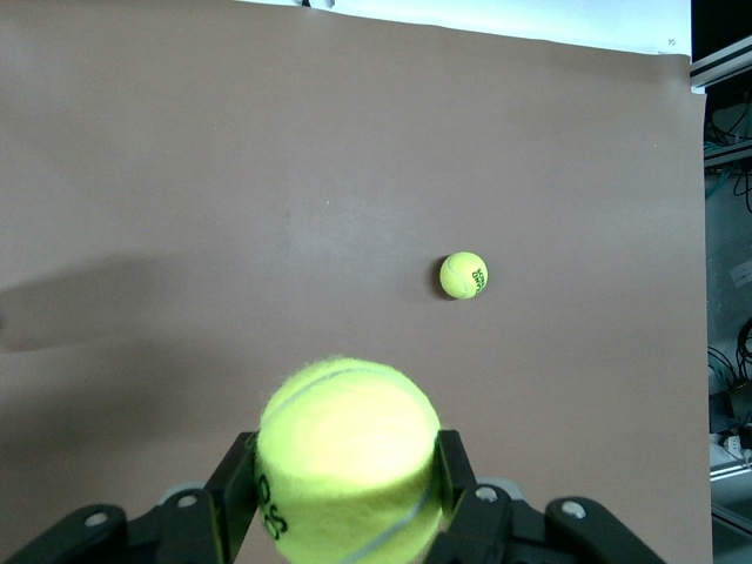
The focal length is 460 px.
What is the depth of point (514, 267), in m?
0.721
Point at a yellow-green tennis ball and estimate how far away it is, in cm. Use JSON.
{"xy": [348, 487], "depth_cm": 12.4}
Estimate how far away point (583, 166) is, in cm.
75.8
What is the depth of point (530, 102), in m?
0.725
